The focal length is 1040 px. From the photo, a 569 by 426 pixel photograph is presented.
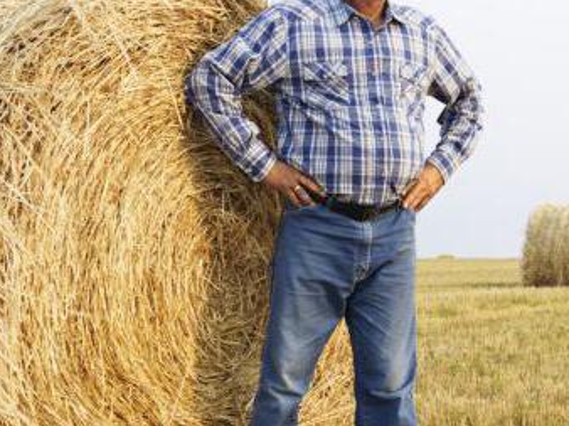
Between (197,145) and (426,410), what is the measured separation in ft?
8.60

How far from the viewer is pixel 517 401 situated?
641 centimetres

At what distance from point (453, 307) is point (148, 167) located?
373 inches

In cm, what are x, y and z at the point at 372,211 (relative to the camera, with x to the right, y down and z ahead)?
(35, -1, 409)

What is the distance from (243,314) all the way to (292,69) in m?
1.19

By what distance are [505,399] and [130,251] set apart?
3186mm

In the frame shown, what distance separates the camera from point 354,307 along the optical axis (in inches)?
169

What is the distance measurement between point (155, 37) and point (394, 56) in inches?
37.6

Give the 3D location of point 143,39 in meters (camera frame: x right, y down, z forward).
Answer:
(-0.55, -0.68, 4.17)

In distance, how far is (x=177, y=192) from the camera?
442 cm

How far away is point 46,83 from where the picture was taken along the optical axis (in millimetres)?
3833

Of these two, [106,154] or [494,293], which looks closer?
[106,154]

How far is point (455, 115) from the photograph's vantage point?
15.1 feet

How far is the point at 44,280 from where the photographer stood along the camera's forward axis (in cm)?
378

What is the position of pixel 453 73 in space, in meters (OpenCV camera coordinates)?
(0.73, -0.61, 4.48)

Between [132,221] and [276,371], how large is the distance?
82 cm

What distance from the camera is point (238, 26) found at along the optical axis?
454 cm

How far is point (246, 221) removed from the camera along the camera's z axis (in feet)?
15.4

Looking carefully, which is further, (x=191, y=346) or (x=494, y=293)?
(x=494, y=293)

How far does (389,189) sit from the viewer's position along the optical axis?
408 cm
